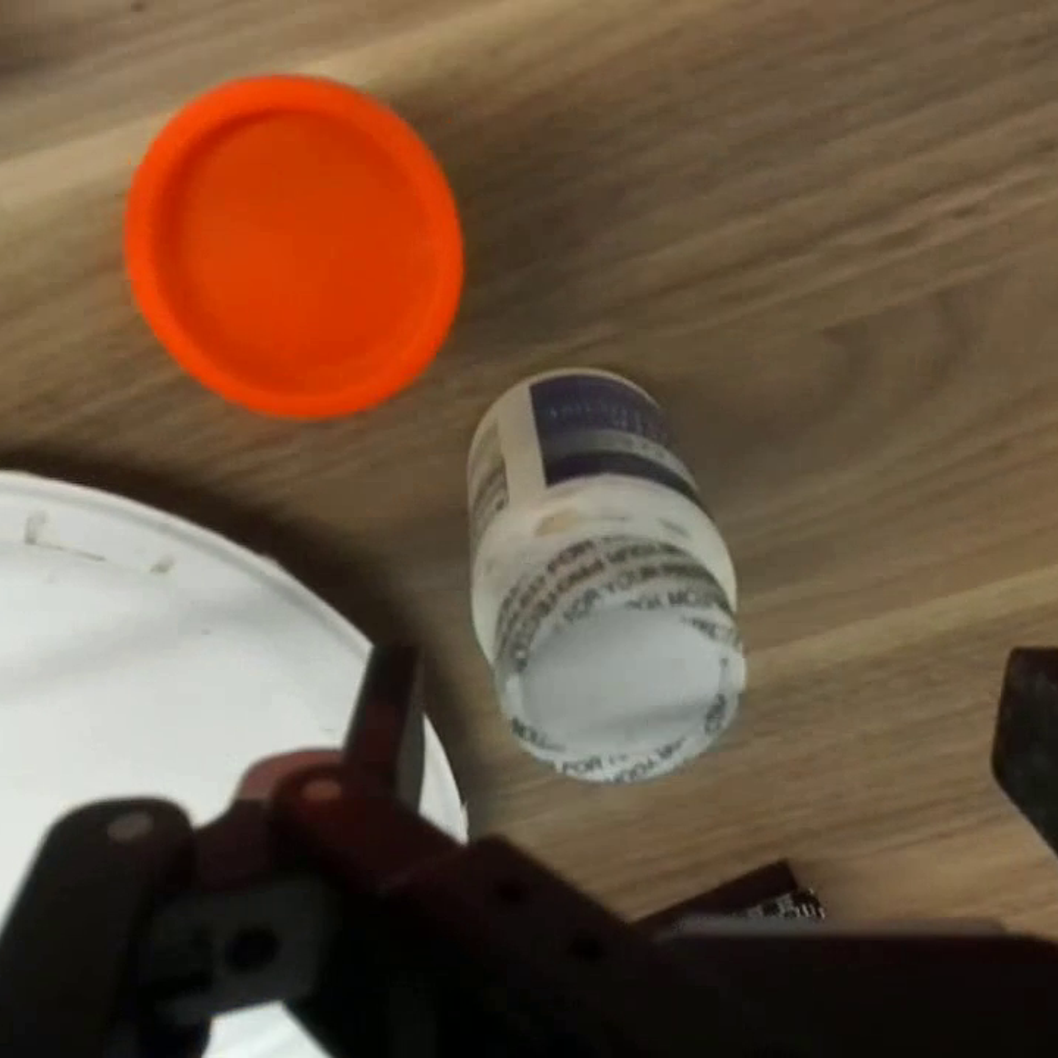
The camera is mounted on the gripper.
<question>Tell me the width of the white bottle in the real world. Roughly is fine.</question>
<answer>Maybe 44mm.</answer>
